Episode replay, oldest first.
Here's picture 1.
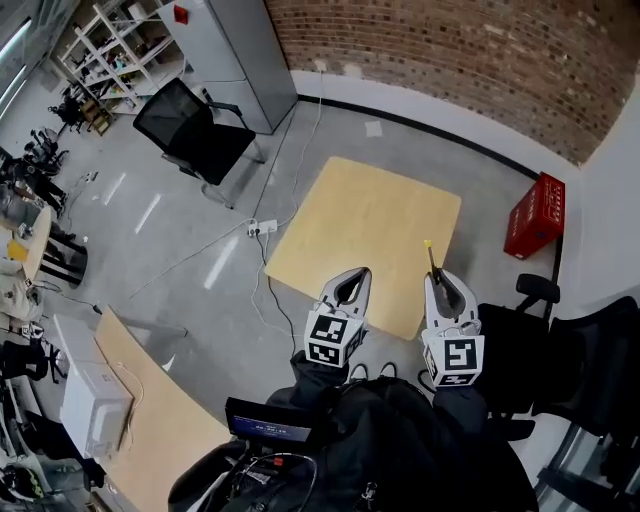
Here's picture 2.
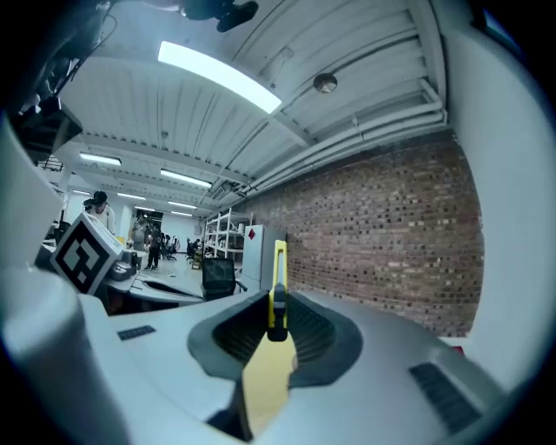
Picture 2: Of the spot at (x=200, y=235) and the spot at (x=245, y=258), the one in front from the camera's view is the spot at (x=245, y=258).
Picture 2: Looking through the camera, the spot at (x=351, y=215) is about 152 centimeters away.
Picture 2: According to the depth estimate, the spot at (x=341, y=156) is 166 centimeters from the camera.
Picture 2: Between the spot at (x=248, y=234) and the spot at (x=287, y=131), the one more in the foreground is the spot at (x=287, y=131).
